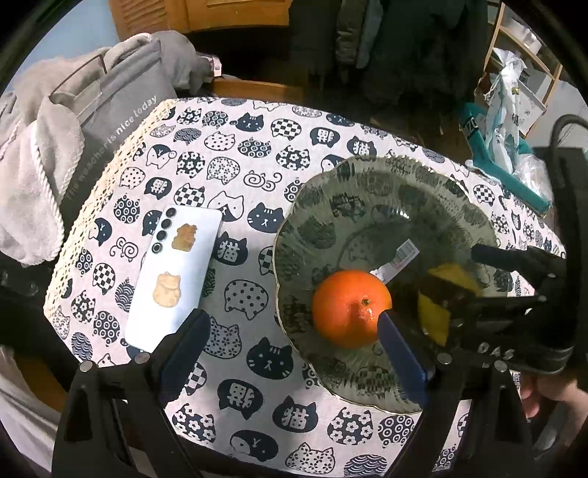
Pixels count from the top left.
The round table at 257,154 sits 25.8 cm from the camera.
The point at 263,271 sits 21.7 cm from the camera.
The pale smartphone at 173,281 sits 19.3 cm from the camera.
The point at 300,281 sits 21.2 cm from the camera.
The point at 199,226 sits 22.0 cm from the camera.
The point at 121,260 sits 20.3 cm from the camera.
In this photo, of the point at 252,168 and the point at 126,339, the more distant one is the point at 252,168.
